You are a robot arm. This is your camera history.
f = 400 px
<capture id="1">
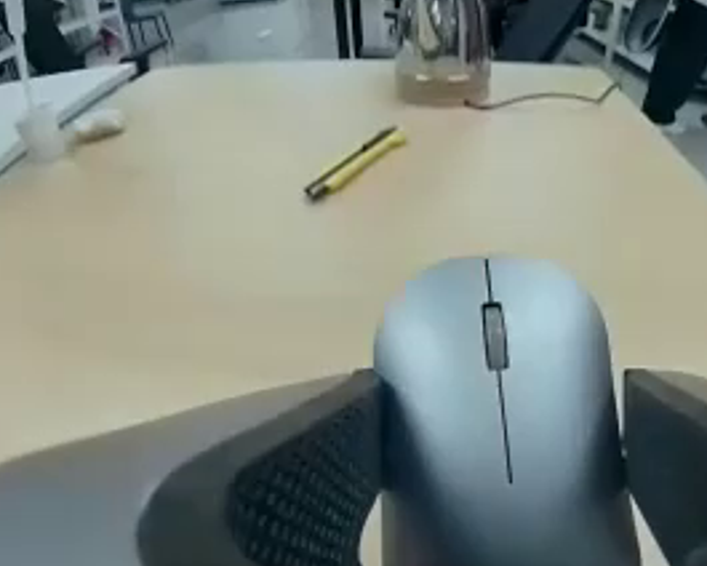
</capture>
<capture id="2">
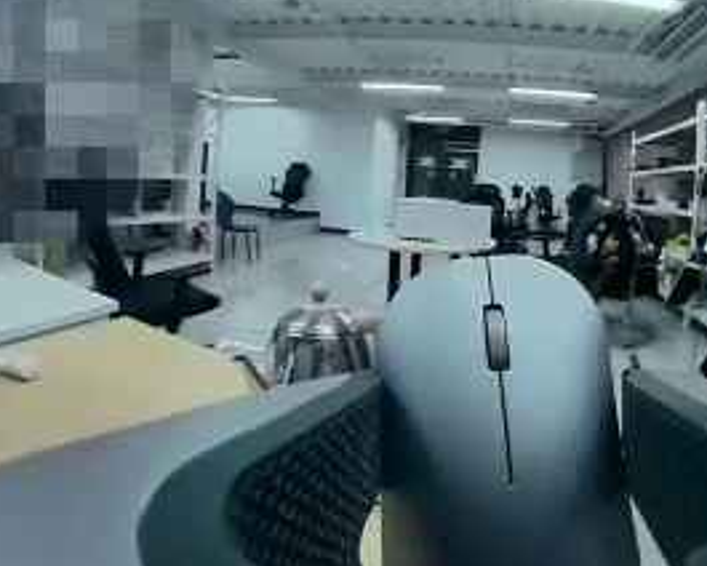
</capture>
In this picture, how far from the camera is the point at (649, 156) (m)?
I'd estimate 3.471 meters.
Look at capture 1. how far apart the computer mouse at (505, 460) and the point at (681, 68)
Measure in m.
2.363 meters or so.
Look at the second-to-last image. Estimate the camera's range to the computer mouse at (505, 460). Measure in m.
It's roughly 0.081 meters from the lens.
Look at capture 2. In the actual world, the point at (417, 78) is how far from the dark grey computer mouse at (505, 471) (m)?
approx 5.033 meters
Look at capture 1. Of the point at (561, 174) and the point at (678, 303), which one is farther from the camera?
The point at (561, 174) sits farther back.
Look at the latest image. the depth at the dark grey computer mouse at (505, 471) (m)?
It's about 0.080 meters away.
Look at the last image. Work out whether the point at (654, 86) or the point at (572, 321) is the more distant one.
The point at (654, 86) is deeper.
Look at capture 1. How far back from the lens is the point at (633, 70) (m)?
It's about 2.585 meters away.
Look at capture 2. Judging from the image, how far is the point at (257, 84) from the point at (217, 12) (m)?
It comes to 1.172 meters.
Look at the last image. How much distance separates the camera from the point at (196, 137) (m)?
Close to 4.057 meters.
